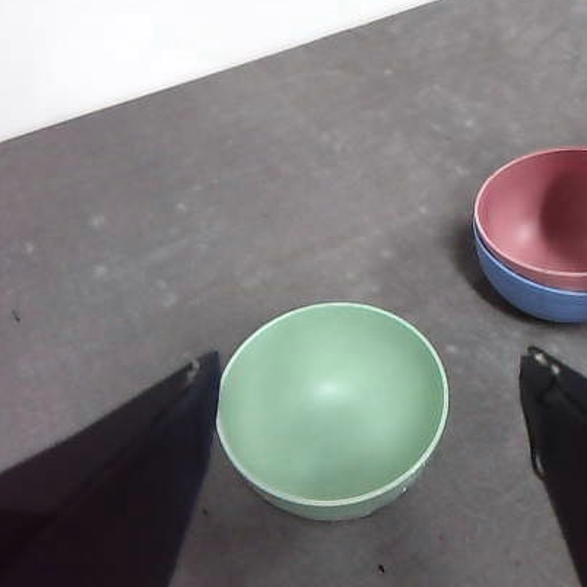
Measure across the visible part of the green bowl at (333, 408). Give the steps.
Physical span ≈ 14.7 cm
Edges: (268, 500), (392, 316)
Span in pixels = √((392 − 268)² + (500 − 316)²) = 222 px
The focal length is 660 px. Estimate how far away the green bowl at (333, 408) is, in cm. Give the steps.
Depth = focal length × physical span ÷ span in pixels = 660 × 14.7 ÷ 222 = 43.7 cm
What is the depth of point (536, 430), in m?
0.12
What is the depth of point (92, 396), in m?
0.51
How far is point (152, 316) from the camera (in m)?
0.57
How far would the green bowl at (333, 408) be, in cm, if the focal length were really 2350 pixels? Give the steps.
Depth = focal length × physical span ÷ span in pixels = 2350 × 14.7 ÷ 222 = 155.6 cm
